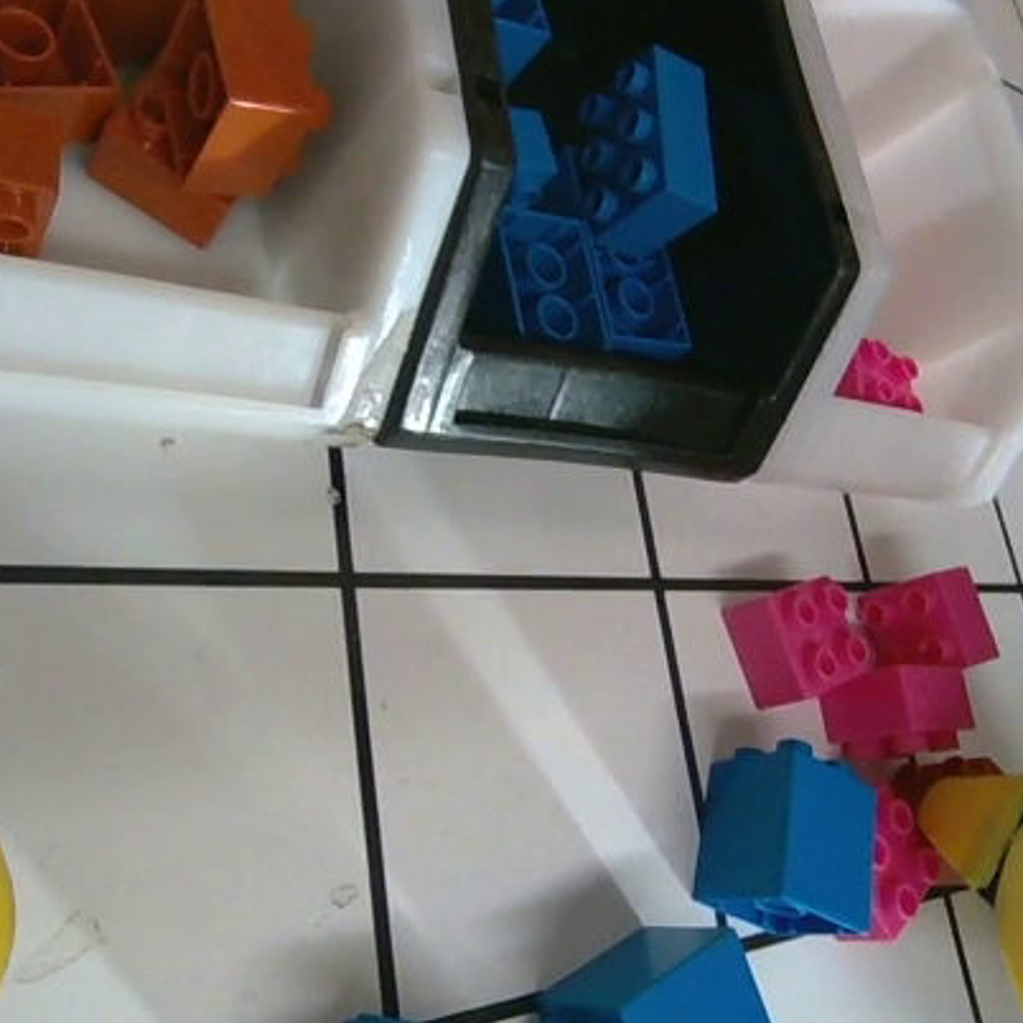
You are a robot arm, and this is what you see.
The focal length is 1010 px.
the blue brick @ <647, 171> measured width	1.5 inches
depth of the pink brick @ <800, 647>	11.5 inches
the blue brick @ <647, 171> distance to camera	10.5 inches
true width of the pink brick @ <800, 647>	1.4 inches
